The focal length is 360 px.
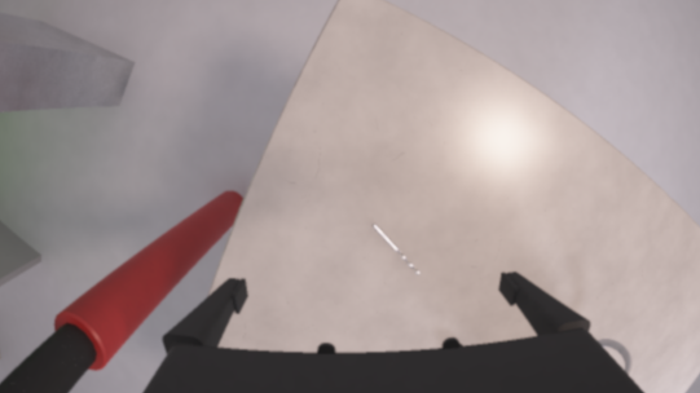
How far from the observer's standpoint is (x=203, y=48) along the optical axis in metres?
0.903

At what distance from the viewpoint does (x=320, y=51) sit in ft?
0.938

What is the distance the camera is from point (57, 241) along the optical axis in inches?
41.01

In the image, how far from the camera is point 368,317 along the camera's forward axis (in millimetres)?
344

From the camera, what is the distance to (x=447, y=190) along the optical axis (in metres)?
0.314

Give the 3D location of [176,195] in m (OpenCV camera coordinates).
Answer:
(-0.522, 0.000, 1.001)

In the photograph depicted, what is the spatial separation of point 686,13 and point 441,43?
1.471 meters

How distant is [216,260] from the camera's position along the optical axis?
3.441ft

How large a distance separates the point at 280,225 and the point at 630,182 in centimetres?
37.3

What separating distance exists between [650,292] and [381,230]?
379 millimetres

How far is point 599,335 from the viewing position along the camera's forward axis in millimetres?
358

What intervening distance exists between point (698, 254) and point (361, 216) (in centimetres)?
48.5

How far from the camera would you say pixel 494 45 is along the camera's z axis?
2.959ft

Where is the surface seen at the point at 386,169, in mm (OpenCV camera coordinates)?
(31, -23, 310)

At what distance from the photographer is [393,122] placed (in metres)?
0.300

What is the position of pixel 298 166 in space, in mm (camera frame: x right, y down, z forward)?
(-45, -26, 309)
